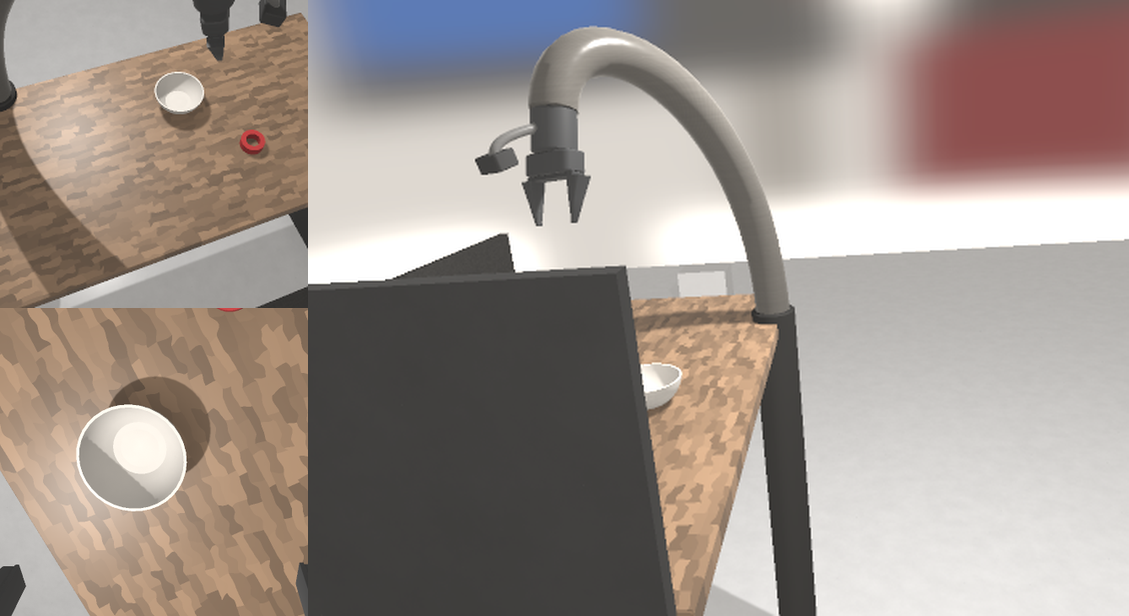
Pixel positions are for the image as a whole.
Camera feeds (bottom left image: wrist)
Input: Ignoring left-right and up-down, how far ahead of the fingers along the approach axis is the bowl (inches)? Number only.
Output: 10.5
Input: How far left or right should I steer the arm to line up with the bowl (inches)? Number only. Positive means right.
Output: -2.5
